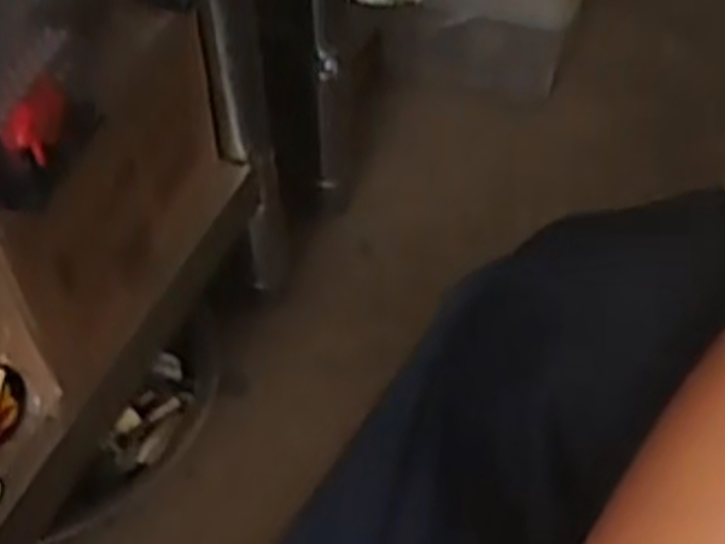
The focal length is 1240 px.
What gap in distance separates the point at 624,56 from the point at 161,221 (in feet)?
1.89

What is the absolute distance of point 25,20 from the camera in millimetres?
503

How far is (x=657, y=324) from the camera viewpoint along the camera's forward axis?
367 millimetres

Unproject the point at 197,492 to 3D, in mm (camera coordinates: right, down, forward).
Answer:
(-124, 165, 930)

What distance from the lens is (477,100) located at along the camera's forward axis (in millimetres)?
1197

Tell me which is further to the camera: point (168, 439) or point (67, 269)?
point (168, 439)

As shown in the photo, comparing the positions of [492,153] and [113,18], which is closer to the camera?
[113,18]

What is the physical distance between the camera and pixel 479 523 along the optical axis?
455 millimetres

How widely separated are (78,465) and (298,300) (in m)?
0.24

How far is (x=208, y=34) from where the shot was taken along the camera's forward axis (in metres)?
0.84

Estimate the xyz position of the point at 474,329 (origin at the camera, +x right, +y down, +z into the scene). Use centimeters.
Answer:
(3.5, 1.8, 39.4)

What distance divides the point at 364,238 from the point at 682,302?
0.73m

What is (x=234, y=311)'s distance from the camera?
97.3 centimetres

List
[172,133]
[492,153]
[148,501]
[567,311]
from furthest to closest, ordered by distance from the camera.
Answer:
[492,153]
[148,501]
[172,133]
[567,311]

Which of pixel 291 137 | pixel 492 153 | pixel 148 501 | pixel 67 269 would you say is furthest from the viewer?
pixel 492 153

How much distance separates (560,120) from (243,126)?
43.2 cm

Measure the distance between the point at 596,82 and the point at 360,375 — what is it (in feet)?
1.35

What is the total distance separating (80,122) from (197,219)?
364 mm

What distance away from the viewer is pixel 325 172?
3.542ft

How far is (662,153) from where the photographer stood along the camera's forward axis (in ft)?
4.15

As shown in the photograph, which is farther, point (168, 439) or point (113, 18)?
point (168, 439)

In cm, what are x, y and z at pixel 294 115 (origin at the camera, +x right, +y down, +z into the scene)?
(-5.5, -12.7, 100.5)

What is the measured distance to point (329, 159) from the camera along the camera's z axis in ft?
3.53
